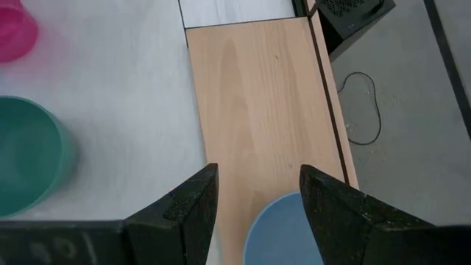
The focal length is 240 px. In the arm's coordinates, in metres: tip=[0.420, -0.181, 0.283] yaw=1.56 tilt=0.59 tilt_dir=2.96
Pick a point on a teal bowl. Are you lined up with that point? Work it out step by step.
Teal bowl: pixel (37, 143)
Going straight down, the gripper lands at: (226, 182)
Gap right in the picture ≈ -0.283 m
Gap up in the picture ≈ 0.055 m
Picture right, in the arm's axes = (cos(yaw), sin(yaw)) = (cos(1.56), sin(1.56)) = (0.011, 1.000)
Picture up, in the arm's axes = (-sin(yaw), cos(yaw)) = (-1.000, 0.011)
Move = gap right × picture right + gap up × picture up = -0.283 × (0.011, 1.000) + 0.055 × (-1.000, 0.011) = (-0.058, -0.282) m
Goal = tip + move = (0.420, -0.181) + (-0.058, -0.282) = (0.362, -0.463) m
Length of the move = √((-0.058)² + (-0.282)²) = 0.288 m
Lined up (within 0.02 m)? 0.288 ≥ 0.02, so no
